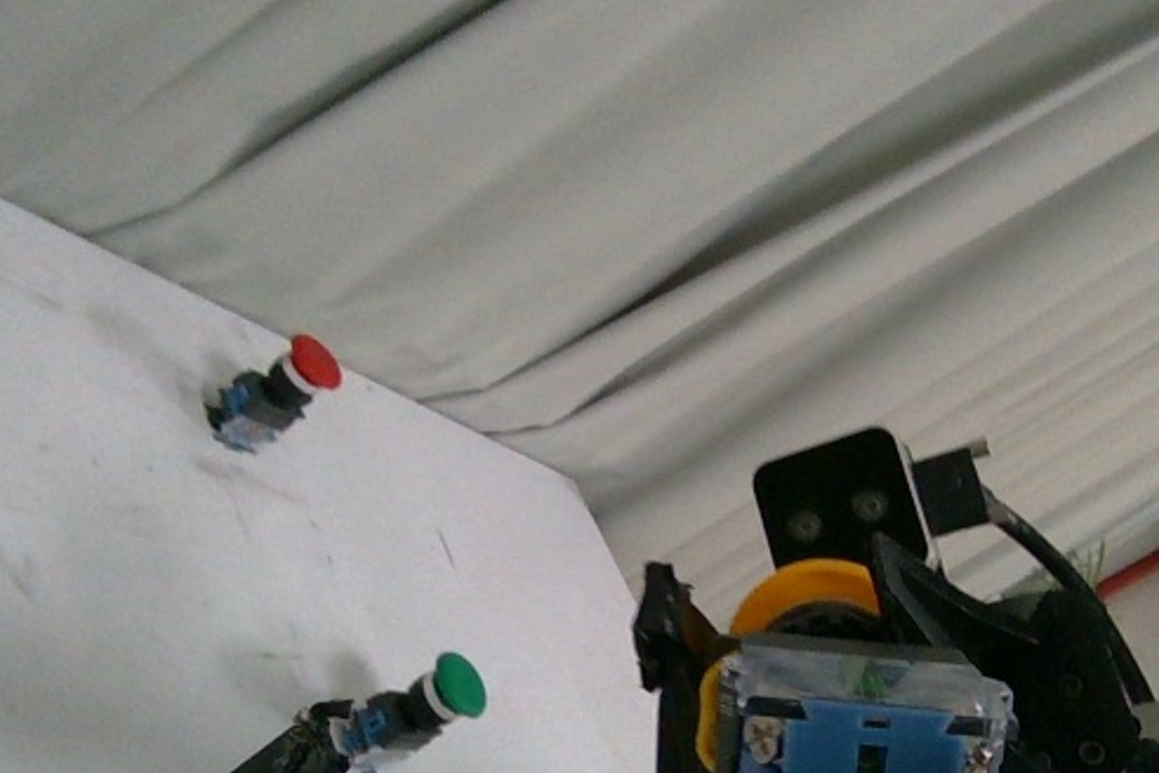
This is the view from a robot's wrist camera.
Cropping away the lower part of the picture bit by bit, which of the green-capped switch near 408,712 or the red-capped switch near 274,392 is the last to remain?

The red-capped switch

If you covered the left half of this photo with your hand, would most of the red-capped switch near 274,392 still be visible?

No

